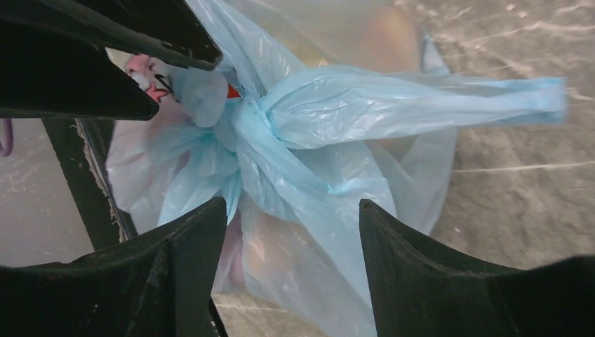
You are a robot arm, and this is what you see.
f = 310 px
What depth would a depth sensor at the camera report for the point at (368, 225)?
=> 12 cm.
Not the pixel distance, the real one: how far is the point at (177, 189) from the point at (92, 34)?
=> 10 cm.
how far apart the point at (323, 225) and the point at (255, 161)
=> 5 cm.
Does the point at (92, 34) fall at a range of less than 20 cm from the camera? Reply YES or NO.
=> YES.
